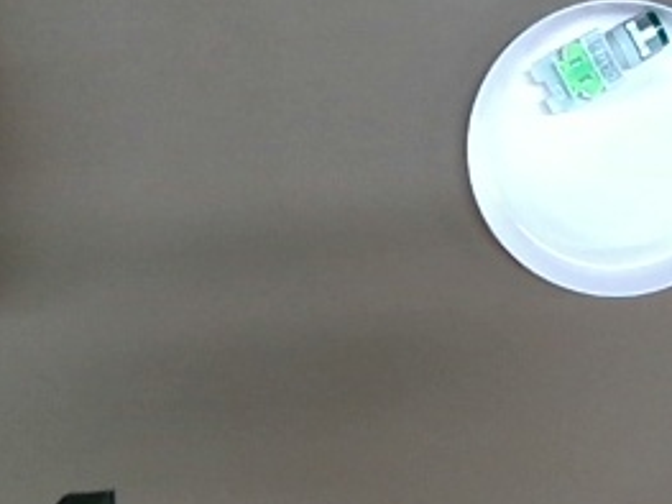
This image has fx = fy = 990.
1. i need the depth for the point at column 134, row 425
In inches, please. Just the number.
27.6
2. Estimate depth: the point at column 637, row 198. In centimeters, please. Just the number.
60.9
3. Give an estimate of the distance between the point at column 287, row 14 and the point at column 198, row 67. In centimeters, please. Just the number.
6.8
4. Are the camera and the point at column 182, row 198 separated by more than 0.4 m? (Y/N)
Y
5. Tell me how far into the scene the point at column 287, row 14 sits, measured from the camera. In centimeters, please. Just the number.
62.8
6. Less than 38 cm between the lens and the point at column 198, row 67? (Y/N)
N
